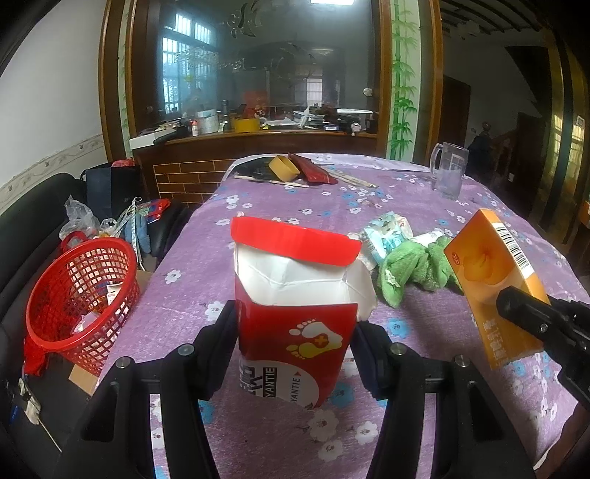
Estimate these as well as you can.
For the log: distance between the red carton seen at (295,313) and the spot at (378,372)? As the crow flies, the red carton seen at (295,313) to the spot at (378,372) is 39 millimetres.
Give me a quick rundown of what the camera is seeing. Indoor room with a table under a purple floral tablecloth, holding a clear jug, a green cloth and some assorted clutter. Black grippers are holding a red and white open container and an orange box over the table. There's a red plastic basket on the left by a black seat, and a big mirror or glass panel at the back.
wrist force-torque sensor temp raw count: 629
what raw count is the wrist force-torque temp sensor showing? It's showing a raw count of 629.
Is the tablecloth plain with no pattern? No, it has a floral pattern.
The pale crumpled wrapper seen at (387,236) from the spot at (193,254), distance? The Euclidean distance from the pale crumpled wrapper seen at (387,236) to the spot at (193,254) measures 261 millimetres.
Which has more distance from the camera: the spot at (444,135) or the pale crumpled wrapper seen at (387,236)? Between the pale crumpled wrapper seen at (387,236) and the spot at (444,135), the more distant from the lens is the spot at (444,135).
